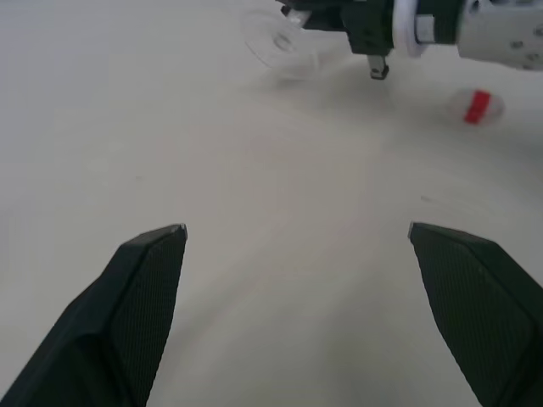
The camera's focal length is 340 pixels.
Find the real distance, not the image one, between pixel column 487, row 113 and the red-and-white cap at column 476, row 108. Answer: 9 mm
Find the real distance, not the image one, between pixel column 155, row 329 and pixel column 450, row 278. Answer: 71 mm
Find the real distance, not the image one, between pixel column 526, row 47 and pixel column 431, row 265. Answer: 172 mm
Find the real distance, not the image one, between pixel column 131, row 303 and pixel column 252, row 311. Answer: 90 mm
Give the depth of the red-and-white cap at column 476, row 108 relative to the camera. Answer: 267 mm
What depth would a depth sensor at the camera report for pixel column 155, row 329? Answer: 75 mm
Between pixel column 487, row 113 and pixel column 431, row 265, what's closest to the camera? Answer: pixel column 431, row 265
From where this photo was taken, how far away is pixel column 131, row 303? Answer: 64 mm
